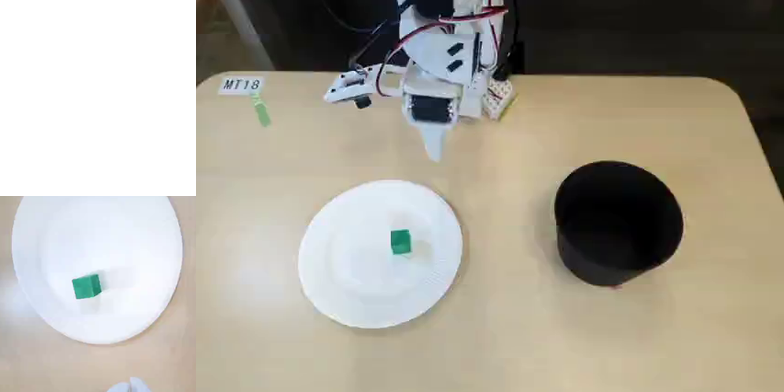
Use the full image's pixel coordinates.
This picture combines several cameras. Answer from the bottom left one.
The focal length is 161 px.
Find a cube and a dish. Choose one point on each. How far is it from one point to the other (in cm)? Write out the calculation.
Cube: at (87, 287), depth: about 17.7 cm
Dish: at (140, 246), depth: about 16.1 cm
Difference in the image plane: about 6.4 cm
Depth difference = 17.7 - 16.1 = 1.6 cm
Total distance = sqrt(difference in the image plane^2 + depth difference^2) = sqrt(6.4^2 + 1.6^2) = 6.6 cm
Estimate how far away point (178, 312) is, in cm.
17.3
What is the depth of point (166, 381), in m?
0.205
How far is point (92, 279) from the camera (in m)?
0.176
